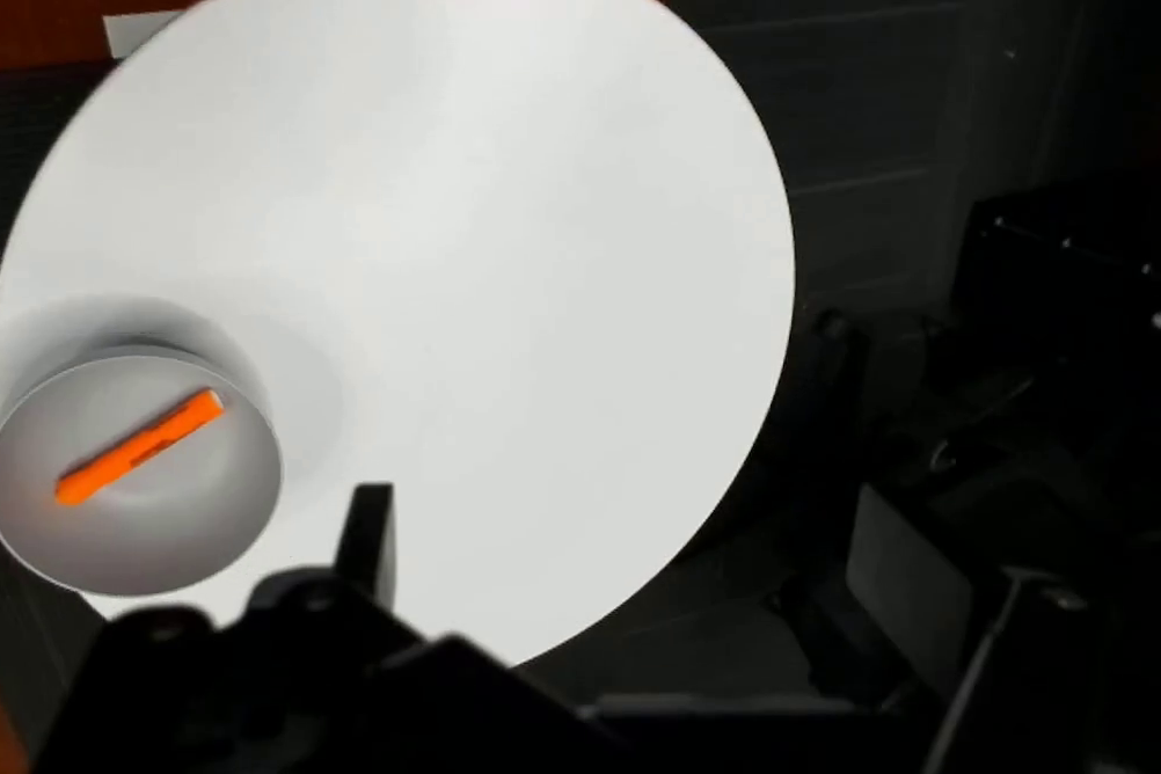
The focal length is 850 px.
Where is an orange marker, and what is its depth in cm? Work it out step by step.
Position in the image: (201, 409)
Edges: (56, 499), (218, 399)
Apparent size = sqrt((218 - 56)**2 + (499 - 399)**2) = 190 px
Real size ~ 12.1 cm
Distance from the camera = focal length * real size / apparent size = 850 * 12.1 / 190 = 54.1 cm
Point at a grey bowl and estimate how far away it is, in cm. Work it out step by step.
Position in the image: (159, 531)
Edges: (85, 362), (176, 589)
Apparent size = sqrt((176 - 85)**2 + (589 - 362)**2) = 245 px
Real size ~ 15.7 cm
Distance from the camera = focal length * real size / apparent size = 850 * 15.7 / 245 = 54.5 cm
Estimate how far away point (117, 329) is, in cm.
53.5
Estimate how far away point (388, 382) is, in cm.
61.6
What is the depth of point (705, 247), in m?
0.648
